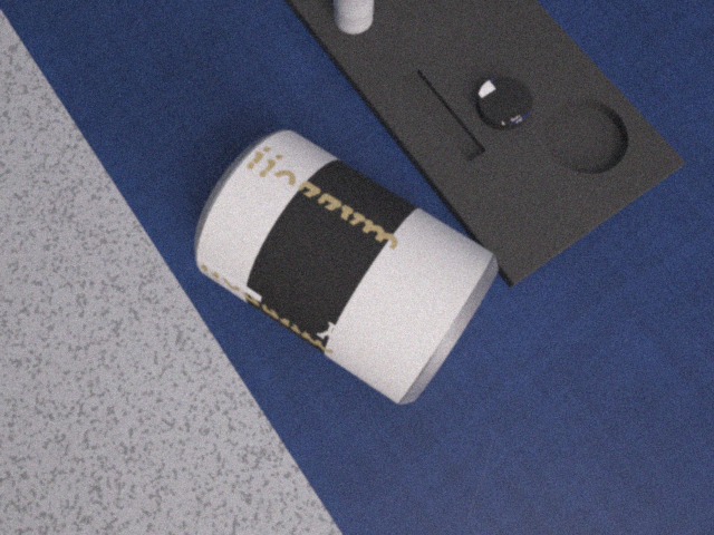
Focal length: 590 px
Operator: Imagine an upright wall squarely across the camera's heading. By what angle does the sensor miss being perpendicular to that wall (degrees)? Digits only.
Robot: 16
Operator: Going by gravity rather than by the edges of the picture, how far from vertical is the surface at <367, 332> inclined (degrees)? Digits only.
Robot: 50
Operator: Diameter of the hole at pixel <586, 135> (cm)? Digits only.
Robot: 4.3
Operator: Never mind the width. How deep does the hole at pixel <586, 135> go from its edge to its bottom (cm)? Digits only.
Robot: 0.7
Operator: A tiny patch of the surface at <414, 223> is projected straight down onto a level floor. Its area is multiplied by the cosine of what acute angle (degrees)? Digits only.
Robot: 37
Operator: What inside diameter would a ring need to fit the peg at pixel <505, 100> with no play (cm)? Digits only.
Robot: 2.8
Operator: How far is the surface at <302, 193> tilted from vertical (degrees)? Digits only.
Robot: 81
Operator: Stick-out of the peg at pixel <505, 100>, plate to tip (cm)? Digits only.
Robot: 0.6
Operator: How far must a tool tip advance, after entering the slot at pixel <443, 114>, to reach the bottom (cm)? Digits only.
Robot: 0.4
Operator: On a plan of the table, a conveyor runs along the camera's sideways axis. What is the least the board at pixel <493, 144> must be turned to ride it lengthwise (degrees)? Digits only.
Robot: 55
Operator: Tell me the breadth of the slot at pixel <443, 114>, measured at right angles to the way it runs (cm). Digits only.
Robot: 1.1
